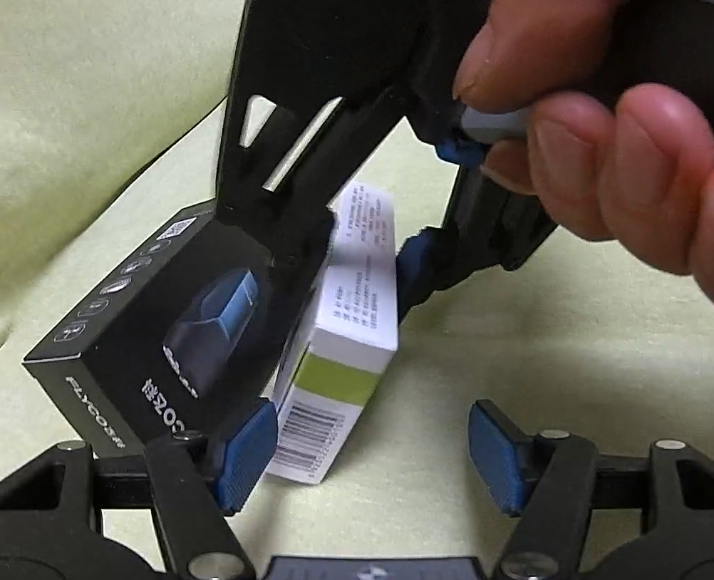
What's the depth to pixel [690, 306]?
7.5 inches
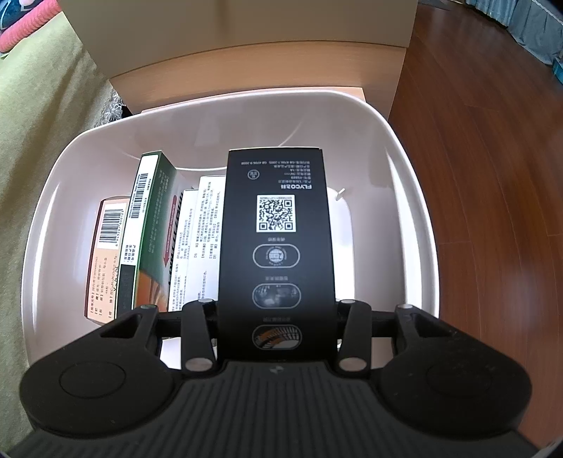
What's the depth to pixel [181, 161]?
9.1 inches
